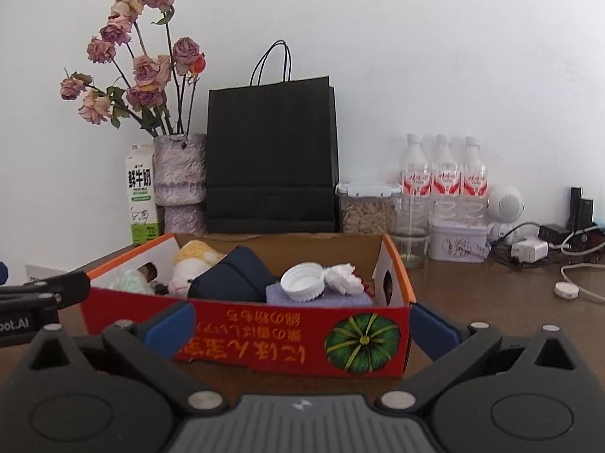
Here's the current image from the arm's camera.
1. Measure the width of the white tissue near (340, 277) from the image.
3.3 centimeters
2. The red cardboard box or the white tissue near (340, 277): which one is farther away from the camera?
The white tissue
